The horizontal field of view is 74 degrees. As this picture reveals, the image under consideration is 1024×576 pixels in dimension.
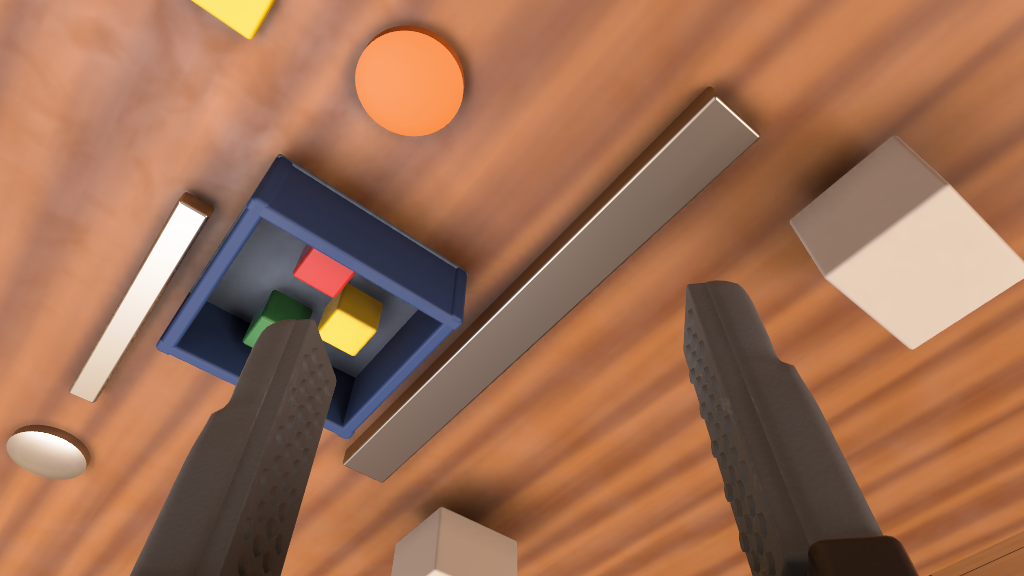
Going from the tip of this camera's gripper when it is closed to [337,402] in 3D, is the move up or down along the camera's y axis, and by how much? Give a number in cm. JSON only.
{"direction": "down", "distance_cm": 6.1}

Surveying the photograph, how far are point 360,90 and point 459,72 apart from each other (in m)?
0.05

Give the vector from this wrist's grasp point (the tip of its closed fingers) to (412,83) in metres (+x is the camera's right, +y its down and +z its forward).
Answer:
(-0.044, -0.103, 0.181)

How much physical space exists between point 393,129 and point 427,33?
0.05m

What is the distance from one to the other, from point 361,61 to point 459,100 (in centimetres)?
4.7

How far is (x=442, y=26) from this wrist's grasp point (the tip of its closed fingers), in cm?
21.9

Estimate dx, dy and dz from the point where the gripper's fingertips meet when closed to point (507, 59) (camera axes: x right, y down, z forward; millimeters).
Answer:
(0, -115, 184)

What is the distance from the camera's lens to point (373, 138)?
1.109 ft

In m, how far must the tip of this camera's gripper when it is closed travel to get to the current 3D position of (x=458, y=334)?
0.29

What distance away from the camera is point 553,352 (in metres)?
0.42

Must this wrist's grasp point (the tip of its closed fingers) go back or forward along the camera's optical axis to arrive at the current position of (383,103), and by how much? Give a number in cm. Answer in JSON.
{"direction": "forward", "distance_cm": 18.7}

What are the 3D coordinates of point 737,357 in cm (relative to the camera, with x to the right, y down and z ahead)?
(3.5, 1.1, 10.5)

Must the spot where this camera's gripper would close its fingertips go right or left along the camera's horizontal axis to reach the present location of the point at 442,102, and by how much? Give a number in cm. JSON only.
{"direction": "left", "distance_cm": 3.1}

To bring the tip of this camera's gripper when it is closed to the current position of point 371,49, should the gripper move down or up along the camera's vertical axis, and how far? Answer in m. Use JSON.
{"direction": "up", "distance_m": 0.116}

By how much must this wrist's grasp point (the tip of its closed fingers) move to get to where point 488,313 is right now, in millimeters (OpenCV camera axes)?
(-12, 6, 265)

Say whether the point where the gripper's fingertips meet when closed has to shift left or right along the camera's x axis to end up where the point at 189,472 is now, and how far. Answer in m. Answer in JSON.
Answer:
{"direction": "left", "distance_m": 0.045}

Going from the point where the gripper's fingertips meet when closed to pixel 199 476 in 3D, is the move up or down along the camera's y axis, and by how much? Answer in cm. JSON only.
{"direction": "down", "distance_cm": 1.8}

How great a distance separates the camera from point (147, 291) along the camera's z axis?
382 millimetres

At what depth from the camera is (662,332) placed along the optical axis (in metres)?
0.41

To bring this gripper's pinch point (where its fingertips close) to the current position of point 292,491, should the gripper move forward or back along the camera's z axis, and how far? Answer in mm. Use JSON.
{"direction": "back", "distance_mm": 20}
